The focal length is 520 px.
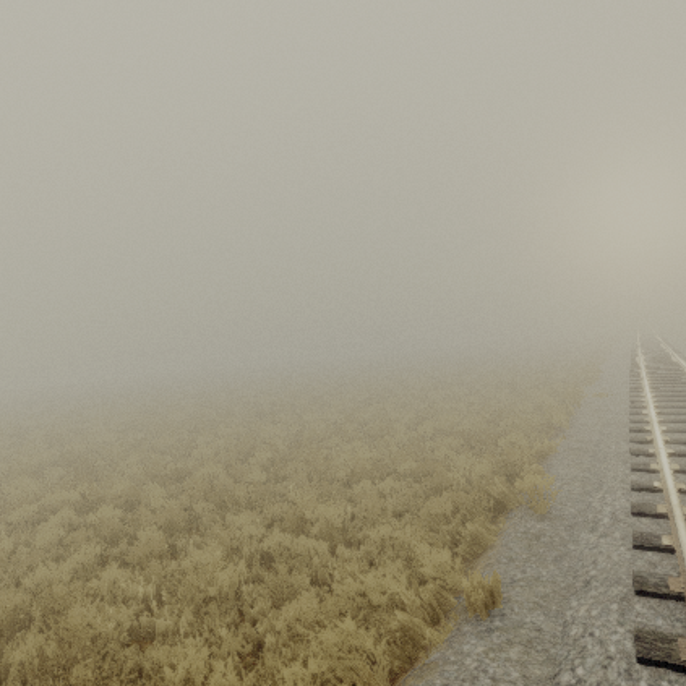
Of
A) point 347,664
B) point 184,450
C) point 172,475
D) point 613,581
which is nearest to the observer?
point 347,664

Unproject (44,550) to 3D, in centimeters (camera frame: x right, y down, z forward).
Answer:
(-490, 342, 834)

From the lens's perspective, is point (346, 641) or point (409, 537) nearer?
point (346, 641)

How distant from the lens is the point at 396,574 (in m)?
5.92

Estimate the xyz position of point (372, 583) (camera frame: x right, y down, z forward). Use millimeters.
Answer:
(299, 2603, 5674)

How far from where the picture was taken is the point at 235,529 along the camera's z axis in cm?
869

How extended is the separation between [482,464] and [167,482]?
6495 millimetres

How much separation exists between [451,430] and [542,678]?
11.4 meters

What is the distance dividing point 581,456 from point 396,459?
3.70 m

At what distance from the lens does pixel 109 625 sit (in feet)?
18.4

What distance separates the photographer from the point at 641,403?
15290 mm

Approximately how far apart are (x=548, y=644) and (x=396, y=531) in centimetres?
289

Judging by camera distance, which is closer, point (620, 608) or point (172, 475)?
point (620, 608)

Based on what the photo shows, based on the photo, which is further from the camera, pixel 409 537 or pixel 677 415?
pixel 677 415

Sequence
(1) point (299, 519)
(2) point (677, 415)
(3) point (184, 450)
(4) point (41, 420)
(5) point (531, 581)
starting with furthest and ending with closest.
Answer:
(4) point (41, 420) > (3) point (184, 450) > (2) point (677, 415) > (1) point (299, 519) > (5) point (531, 581)

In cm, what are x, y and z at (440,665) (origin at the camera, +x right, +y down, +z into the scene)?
(80, 269, 441)

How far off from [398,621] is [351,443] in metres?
9.06

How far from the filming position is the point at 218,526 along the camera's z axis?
27.2ft

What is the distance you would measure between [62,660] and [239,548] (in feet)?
9.57

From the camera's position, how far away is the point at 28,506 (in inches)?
385

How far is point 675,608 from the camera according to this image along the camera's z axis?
4699 millimetres

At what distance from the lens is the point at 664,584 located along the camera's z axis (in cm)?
502
